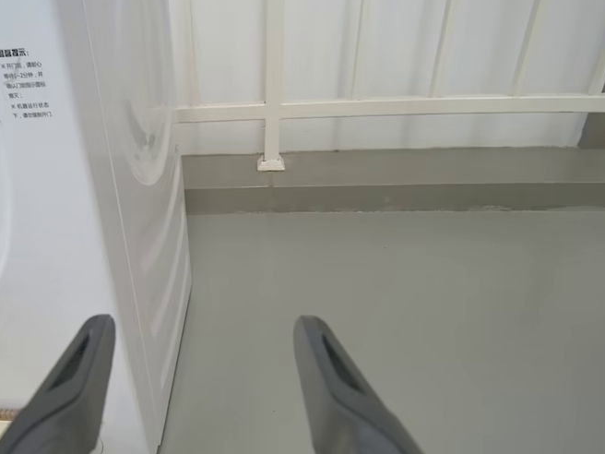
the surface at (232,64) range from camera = 119.5 cm
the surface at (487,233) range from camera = 114.1 cm
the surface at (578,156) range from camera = 138.1 cm
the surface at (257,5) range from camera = 113.9 cm
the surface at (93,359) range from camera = 8.0 cm
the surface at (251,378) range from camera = 70.8 cm
